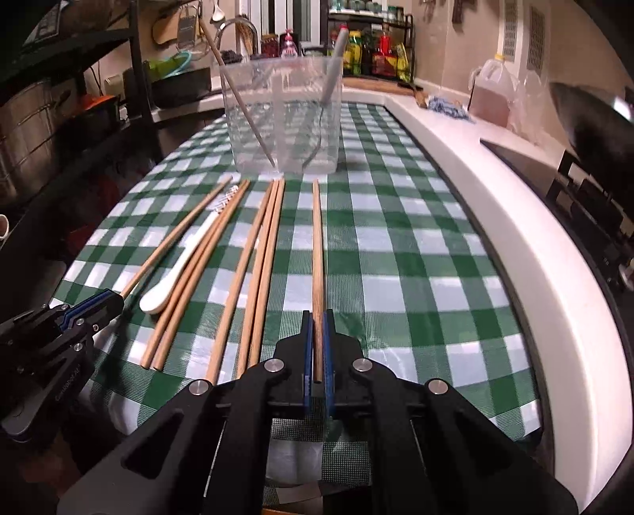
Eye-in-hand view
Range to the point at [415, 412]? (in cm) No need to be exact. 6
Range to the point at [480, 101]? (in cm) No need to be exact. 50
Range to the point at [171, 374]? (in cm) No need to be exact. 13
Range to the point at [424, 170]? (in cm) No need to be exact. 33
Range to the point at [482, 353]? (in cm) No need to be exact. 14
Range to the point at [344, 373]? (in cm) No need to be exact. 8
